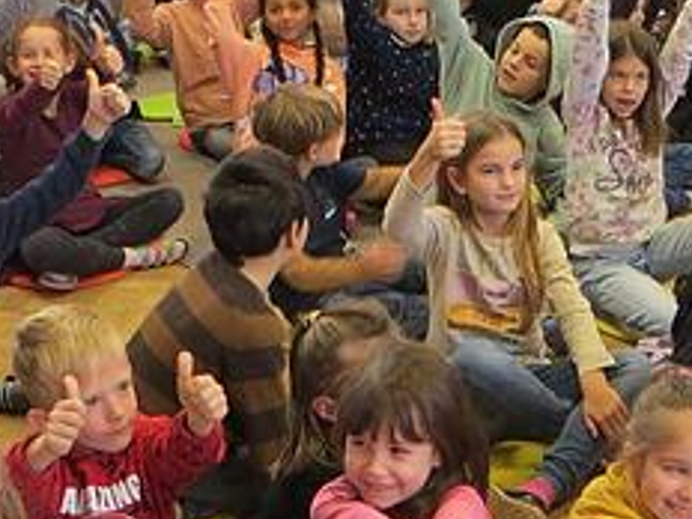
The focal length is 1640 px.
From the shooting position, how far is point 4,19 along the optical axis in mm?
4836

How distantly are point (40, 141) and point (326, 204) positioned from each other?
103cm

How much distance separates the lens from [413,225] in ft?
10.8

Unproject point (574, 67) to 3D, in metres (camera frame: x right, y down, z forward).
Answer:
(0.53, -0.45, 3.78)

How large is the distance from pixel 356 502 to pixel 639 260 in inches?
70.1

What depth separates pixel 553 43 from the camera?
3.91 m

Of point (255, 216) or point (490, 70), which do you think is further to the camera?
point (490, 70)

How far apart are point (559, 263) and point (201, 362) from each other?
787 millimetres

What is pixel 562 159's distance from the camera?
159 inches

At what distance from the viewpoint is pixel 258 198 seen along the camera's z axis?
9.28 feet

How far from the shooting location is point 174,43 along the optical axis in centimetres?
515

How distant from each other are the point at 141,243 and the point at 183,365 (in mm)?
2131

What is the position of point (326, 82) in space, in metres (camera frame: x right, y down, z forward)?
(-0.06, -0.55, 5.06)

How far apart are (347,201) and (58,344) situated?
214cm

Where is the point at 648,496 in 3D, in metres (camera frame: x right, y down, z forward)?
(0.41, 0.32, 2.20)

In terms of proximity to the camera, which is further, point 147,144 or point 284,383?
point 147,144

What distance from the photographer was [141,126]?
5244 millimetres

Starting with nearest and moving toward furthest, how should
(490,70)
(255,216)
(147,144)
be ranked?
(255,216) → (490,70) → (147,144)

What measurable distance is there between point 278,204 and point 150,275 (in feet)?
5.44

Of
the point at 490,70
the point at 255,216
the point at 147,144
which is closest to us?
the point at 255,216

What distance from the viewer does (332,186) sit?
420cm

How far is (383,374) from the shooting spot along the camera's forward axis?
216 cm
